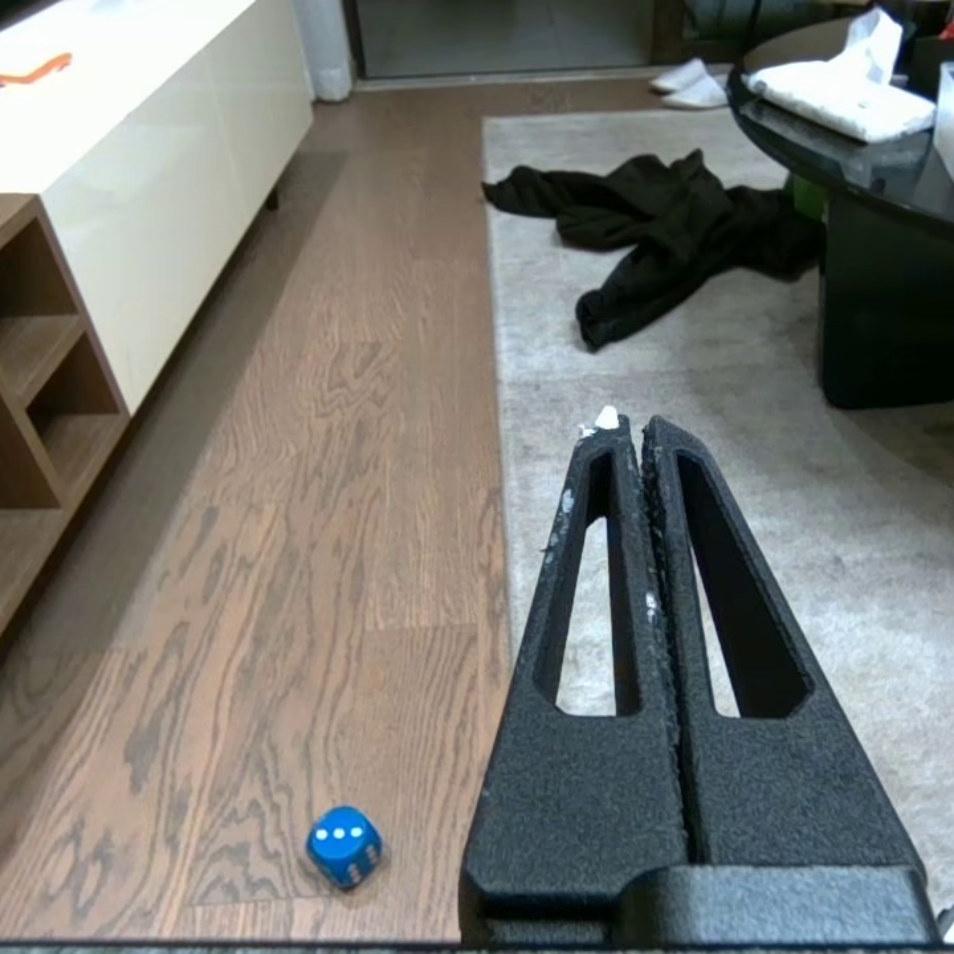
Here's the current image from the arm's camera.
Operator: Before I do anything, I need to know how wide the blue die is. Tell me briefly.
Robot: That'd be about 0.069 m.
